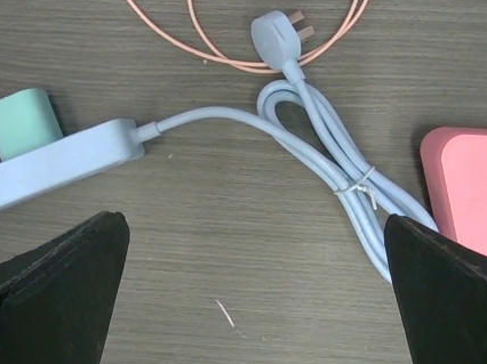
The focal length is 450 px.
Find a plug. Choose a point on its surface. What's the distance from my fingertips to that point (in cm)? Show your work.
Where the fingertips would meet: pixel (255, 227), depth ≈ 14.9 cm
Plug: pixel (278, 41), depth ≈ 28.3 cm
Forward = object depth - fingertip depth = 28.3 - 14.9 = 13.4 cm
Right of the fingertips ≈ 1.2 cm
Down from the fingertips ≈ -10.1 cm
Total distance = √(forward² + right² + down²) = √(13.4² + 1.2² + (-10.1)²) = 16.8 cm
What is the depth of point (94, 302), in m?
0.122
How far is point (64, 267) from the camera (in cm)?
10.4
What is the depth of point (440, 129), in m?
0.284
